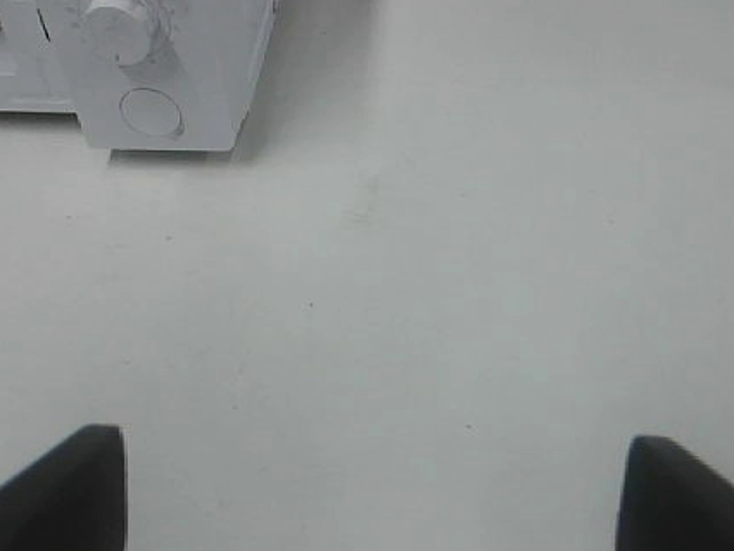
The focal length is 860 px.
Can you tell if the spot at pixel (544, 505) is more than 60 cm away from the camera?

no

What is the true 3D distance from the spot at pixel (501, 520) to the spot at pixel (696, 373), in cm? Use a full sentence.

As the crow flies, the spot at pixel (501, 520) to the spot at pixel (696, 373) is 12.9 cm.

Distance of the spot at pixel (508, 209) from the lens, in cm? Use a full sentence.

Looking through the camera, the spot at pixel (508, 209) is about 51.1 cm away.

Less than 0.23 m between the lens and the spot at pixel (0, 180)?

no

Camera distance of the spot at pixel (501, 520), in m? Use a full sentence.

The distance between the lens and the spot at pixel (501, 520) is 0.382 m.

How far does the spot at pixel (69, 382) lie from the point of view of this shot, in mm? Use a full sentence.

From the lens, the spot at pixel (69, 382) is about 442 mm away.

